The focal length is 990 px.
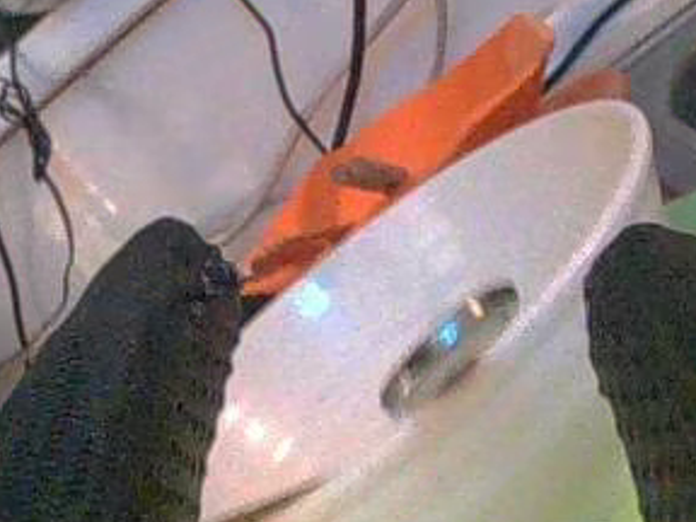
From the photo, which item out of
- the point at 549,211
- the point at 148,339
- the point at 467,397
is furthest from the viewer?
the point at 549,211

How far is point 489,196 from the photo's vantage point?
10.65 inches

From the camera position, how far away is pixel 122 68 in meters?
0.606

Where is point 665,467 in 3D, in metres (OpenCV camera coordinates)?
(0.027, 0.018, 0.085)

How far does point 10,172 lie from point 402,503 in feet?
1.715

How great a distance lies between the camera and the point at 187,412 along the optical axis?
8.5 cm

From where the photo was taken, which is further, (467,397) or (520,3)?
(520,3)

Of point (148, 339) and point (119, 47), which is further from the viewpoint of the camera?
point (119, 47)

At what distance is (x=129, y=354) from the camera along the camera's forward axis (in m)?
0.078

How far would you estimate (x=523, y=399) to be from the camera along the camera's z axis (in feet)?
0.531

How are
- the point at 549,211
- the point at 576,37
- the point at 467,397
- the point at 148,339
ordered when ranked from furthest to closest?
the point at 576,37, the point at 549,211, the point at 467,397, the point at 148,339

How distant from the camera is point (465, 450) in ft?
0.526

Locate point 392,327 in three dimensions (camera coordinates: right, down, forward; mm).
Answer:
(13, 19, 283)

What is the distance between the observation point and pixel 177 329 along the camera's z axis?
87 millimetres

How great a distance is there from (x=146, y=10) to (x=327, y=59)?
11.6 cm

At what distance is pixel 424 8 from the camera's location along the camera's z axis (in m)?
0.582

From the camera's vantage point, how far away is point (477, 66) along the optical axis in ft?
1.616

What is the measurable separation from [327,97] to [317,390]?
346 mm

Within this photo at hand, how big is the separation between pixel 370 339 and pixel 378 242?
3.1cm

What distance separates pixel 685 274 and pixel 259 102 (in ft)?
1.754

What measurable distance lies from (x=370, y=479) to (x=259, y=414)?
0.121 meters

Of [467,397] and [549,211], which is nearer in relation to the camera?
[467,397]

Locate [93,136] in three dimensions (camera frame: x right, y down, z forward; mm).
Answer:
(-164, -80, 619)
